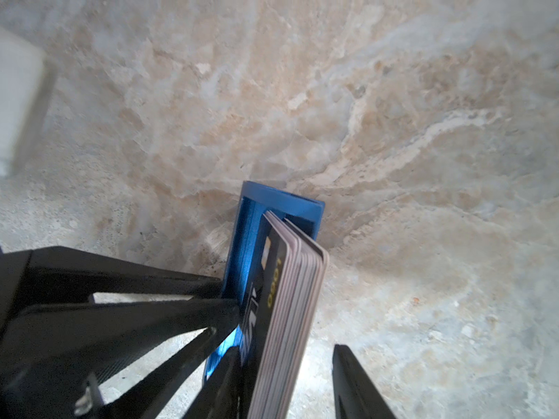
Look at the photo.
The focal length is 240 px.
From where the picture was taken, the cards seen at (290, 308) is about 6.9 centimetres away.
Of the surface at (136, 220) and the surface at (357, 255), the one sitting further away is the surface at (136, 220).
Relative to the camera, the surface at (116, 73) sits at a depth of 14.5 centimetres.
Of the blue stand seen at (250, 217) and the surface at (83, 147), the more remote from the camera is the surface at (83, 147).
